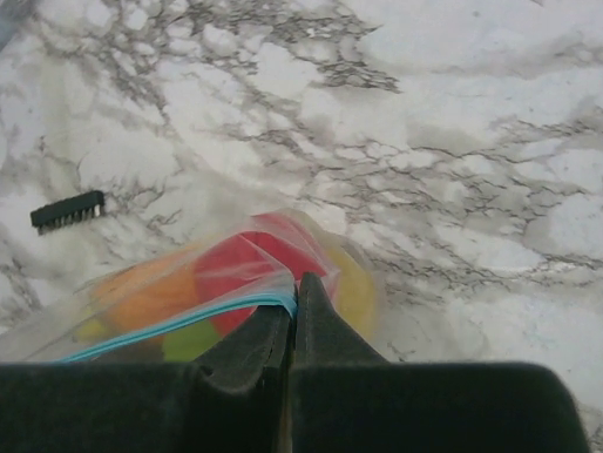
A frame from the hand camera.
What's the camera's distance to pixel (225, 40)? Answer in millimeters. Close to 402 mm.
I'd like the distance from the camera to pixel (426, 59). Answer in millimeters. Its depth is about 351 mm.
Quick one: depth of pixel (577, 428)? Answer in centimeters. Its depth is about 3.1 cm.
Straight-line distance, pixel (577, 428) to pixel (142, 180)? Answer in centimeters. Roughly 41.8 cm in a straight line.
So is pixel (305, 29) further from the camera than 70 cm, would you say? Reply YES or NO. NO.
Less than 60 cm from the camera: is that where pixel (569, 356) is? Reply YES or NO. YES.
